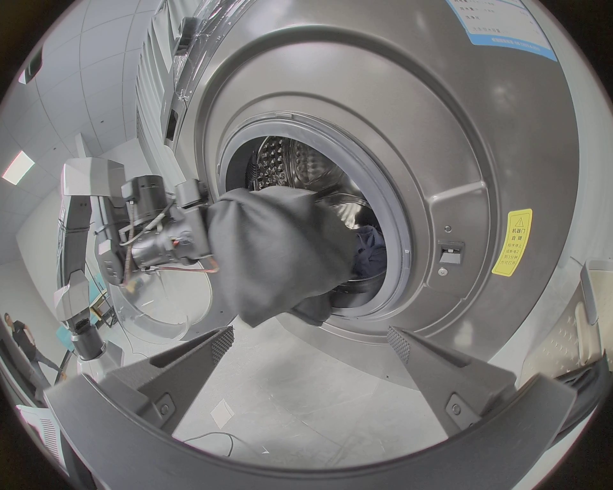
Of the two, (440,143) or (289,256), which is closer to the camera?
(440,143)

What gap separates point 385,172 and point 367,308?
0.583ft

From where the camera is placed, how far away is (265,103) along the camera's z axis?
12.8 centimetres

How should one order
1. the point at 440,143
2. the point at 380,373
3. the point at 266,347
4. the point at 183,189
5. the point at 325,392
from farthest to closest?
the point at 266,347
the point at 325,392
the point at 380,373
the point at 183,189
the point at 440,143

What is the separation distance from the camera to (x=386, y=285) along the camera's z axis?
169 millimetres

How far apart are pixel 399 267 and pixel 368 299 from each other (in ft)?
0.342

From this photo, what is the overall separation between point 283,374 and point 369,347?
1.261 feet

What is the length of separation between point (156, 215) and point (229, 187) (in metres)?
0.128

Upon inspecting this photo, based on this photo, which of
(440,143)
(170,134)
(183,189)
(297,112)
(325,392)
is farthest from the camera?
(325,392)

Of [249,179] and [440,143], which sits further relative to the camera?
[249,179]

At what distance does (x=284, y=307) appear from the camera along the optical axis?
5.42 inches

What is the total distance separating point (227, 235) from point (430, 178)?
6.26 inches

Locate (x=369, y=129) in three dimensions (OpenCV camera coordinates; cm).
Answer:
(4.3, -8.0, 9.7)

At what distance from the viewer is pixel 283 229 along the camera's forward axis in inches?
5.19

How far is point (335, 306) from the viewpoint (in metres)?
0.280

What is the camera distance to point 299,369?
0.485 metres

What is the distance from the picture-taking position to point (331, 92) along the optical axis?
0.093 m

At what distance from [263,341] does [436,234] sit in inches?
29.00

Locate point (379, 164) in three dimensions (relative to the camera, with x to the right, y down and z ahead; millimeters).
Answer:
(52, -59, 108)

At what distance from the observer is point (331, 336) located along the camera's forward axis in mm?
357

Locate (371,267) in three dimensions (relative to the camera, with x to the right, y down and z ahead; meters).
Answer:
(0.134, 0.048, 0.335)

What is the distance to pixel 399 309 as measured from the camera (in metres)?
0.178

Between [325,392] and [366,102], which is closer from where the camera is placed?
[366,102]
